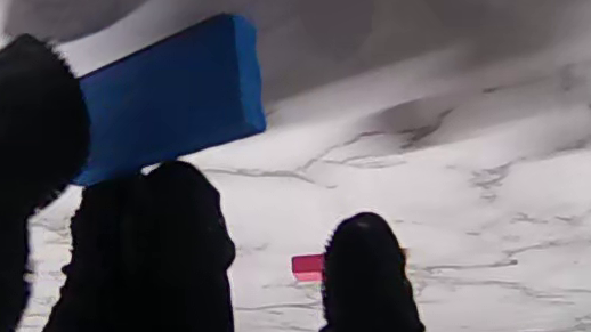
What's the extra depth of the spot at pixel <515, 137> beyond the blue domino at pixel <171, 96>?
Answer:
Approx. 5.0 cm.
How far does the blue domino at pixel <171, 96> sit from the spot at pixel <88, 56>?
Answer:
Approx. 1.8 cm.
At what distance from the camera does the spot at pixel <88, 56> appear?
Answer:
Approx. 10.9 cm.
